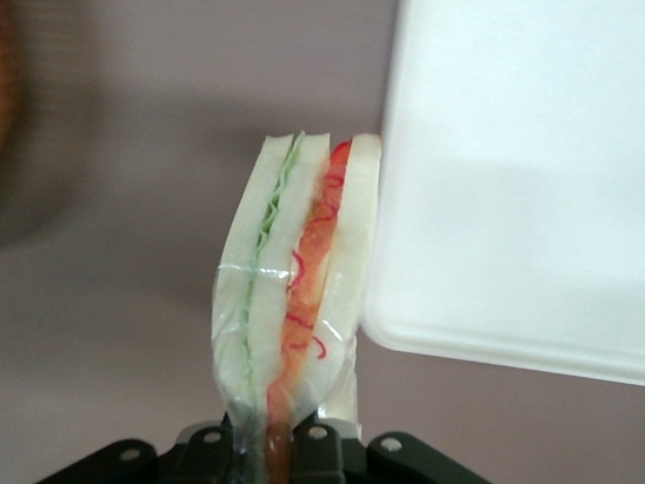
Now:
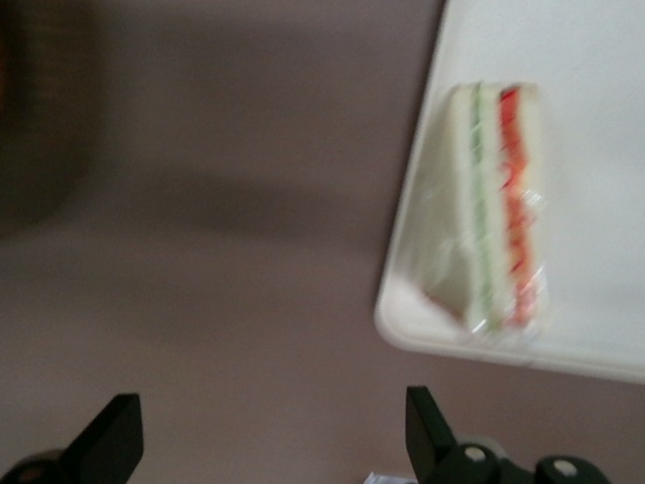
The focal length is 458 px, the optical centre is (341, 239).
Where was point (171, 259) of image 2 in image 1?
[161, 260]
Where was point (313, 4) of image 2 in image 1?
[287, 11]
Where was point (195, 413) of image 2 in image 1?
[185, 425]
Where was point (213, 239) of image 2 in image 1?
[200, 239]
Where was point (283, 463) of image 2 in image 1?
hidden
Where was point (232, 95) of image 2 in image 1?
[216, 98]
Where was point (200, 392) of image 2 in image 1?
[189, 401]
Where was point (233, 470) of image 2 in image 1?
out of view
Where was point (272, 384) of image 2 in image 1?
hidden
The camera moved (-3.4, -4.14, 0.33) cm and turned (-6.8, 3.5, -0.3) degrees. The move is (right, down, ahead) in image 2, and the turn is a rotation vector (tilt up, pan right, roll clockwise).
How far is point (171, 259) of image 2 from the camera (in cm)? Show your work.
Match in image 1: (161, 260)
Lens distortion: small
With the camera's turn undone = (161, 260) rotated by (6.8, -3.5, 0.3) degrees = (128, 204)
Parallax in y = 204 − 259 = -55 px
Pixels from centre = 204 − 239 = -35 px
Depth = (focal length × move down − pixels from centre × move ahead) ÷ parallax = (458 × (-4.14) − (-35) × 0.33) ÷ (-55) = (-1896.12 − (-11.55)) ÷ (-55) = -1884.57 ÷ (-55) = 34.3 cm
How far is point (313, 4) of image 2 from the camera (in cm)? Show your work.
Match in image 1: (287, 11)
Lens distortion: small
With the camera's turn undone = (287, 11) rotated by (6.8, -3.5, 0.3) degrees = (255, -64)
Parallax in y = -64 − 4 = -68 px
Pixels from centre = -64 − 239 = -303 px
Depth = (focal length × move down − pixels from centre × move ahead) ÷ parallax = (458 × (-4.14) − (-303) × 0.33) ÷ (-68) = (-1896.12 − (-99.99)) ÷ (-68) = -1796.13 ÷ (-68) = 26.4 cm
